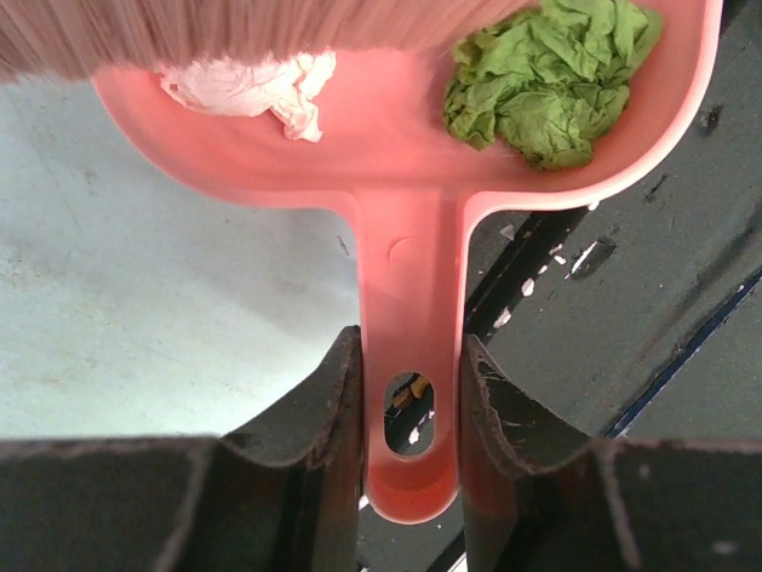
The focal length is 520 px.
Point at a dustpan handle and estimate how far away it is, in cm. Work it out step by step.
Pixel: (410, 227)
Edges: (410, 190), (410, 522)
Apparent size = 522 − 190 = 332 px
Physical size ≈ 8.2 cm
Distance = focal length × physical size / apparent size = 520 × 8.2 / 332 = 12.8 cm
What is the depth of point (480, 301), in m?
0.172
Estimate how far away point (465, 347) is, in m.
0.129
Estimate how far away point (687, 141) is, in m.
0.151
